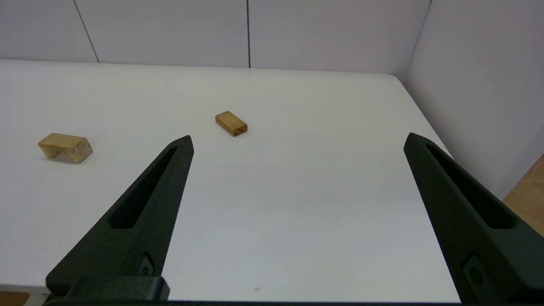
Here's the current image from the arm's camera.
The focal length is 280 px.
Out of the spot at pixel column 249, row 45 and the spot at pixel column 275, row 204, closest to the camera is the spot at pixel column 275, row 204.
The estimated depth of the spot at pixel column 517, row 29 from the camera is 0.346 meters.
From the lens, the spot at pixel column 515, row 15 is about 0.352 meters away.
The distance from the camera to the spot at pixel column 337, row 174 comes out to 0.370 meters.
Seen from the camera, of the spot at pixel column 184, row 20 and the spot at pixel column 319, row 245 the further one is the spot at pixel column 184, row 20.
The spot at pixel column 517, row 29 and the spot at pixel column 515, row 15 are 0.021 meters apart.
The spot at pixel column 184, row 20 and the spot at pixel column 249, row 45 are 0.150 meters apart.
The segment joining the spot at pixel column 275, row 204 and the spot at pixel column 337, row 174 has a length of 0.100 meters.
